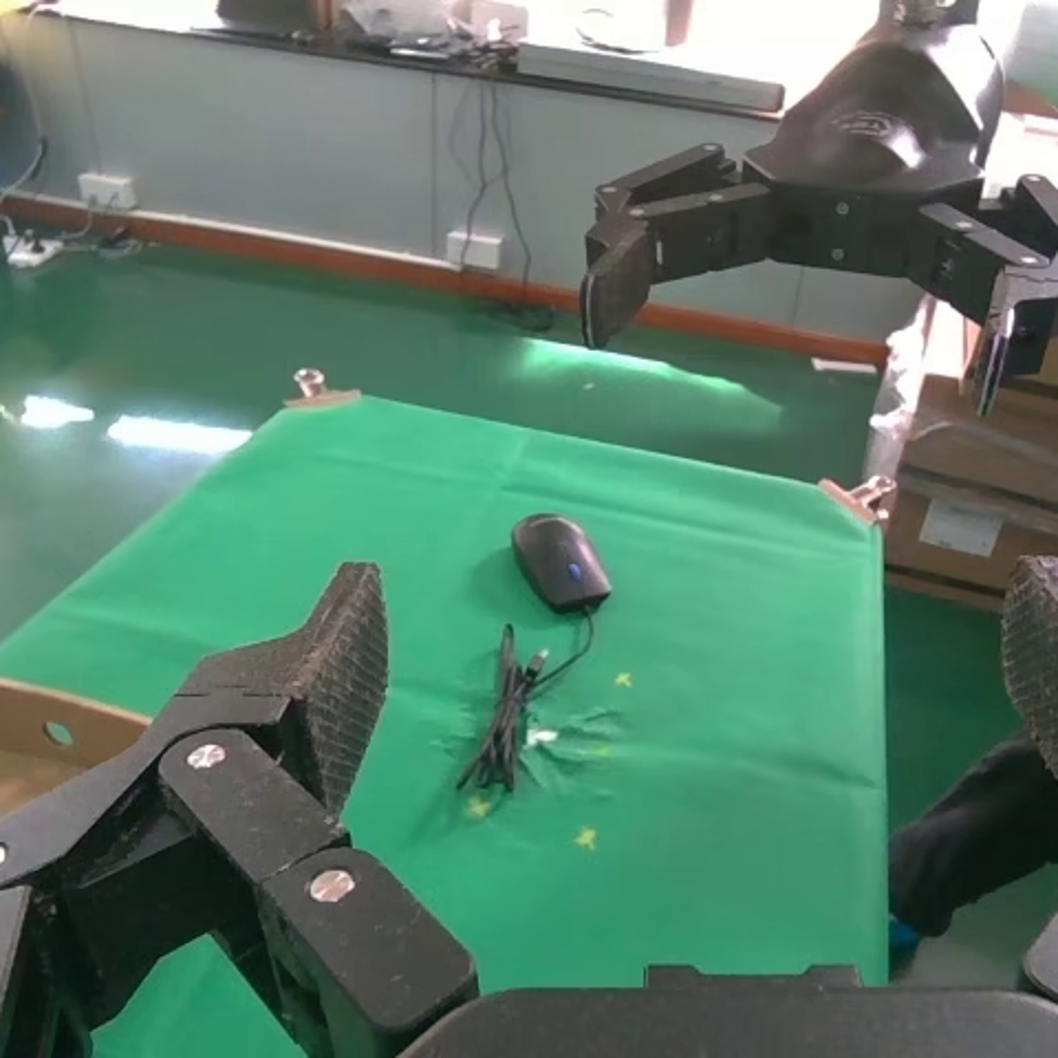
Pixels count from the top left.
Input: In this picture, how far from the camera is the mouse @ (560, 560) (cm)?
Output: Approximately 74.2 cm.
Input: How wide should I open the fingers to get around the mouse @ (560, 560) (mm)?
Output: That'd be about 60 mm.
